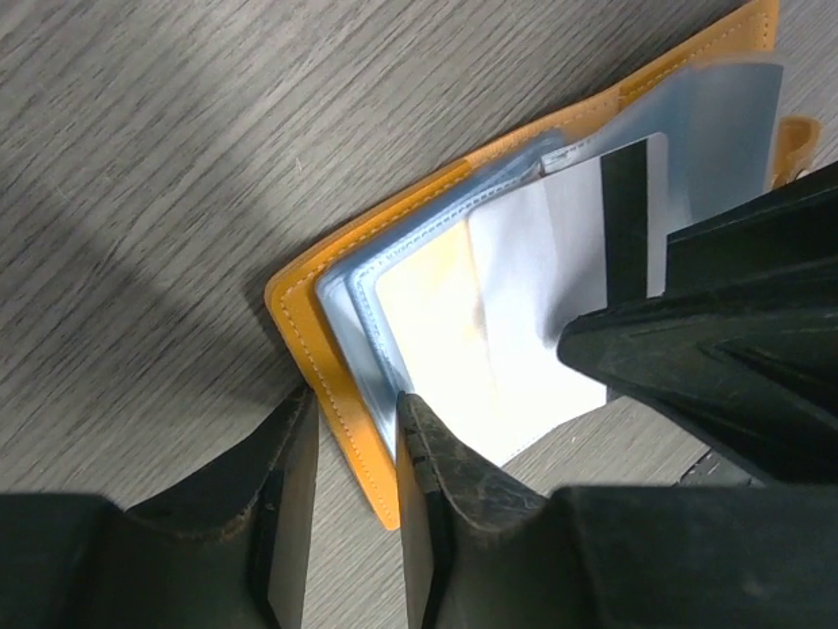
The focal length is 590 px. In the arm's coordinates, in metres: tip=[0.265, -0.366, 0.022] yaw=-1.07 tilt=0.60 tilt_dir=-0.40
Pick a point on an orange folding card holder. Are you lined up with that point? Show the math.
Orange folding card holder: pixel (744, 33)
Where the gripper would land, going straight down: (351, 398)
Error right in the picture: about 0.120 m
Error up in the picture: about 0.081 m
Picture right, in the arm's axes = (cos(yaw), sin(yaw)) = (cos(-1.07), sin(-1.07)) = (0.480, -0.877)
Picture up, in the arm's axes = (-sin(yaw), cos(yaw)) = (0.877, 0.480)
Move = error right * picture right + error up * picture up = 0.120 * (0.480, -0.877) + 0.081 * (0.877, 0.480) = (0.129, -0.066) m
Goal = tip + move = (0.265, -0.366) + (0.129, -0.066) = (0.394, -0.432) m
Length of the move = sqrt(0.129^2 + (-0.066)^2) = 0.145 m
Lined up (within 0.02 m)? 0.145 >= 0.02, so no
